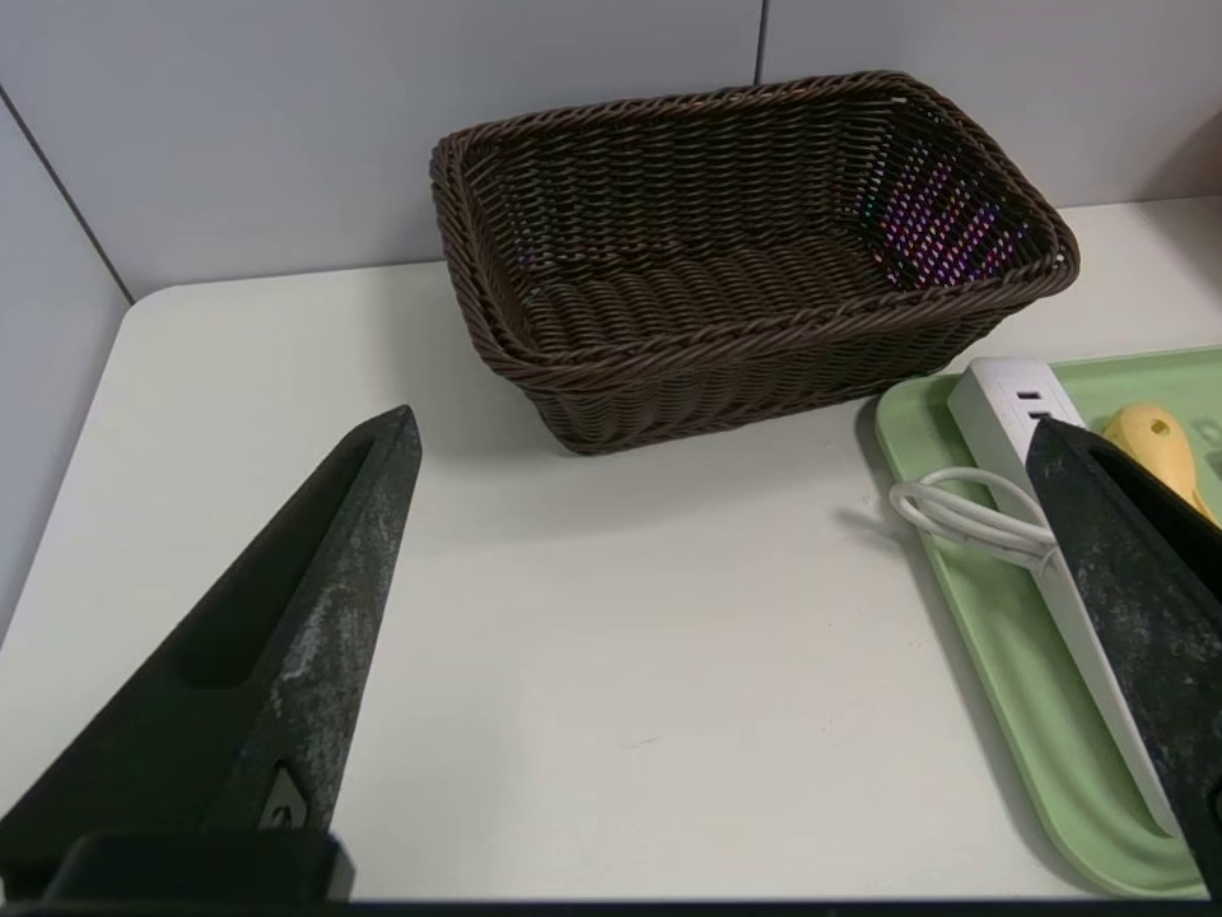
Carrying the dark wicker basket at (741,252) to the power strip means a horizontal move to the right in the frame.
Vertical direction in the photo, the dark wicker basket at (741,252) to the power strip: down.
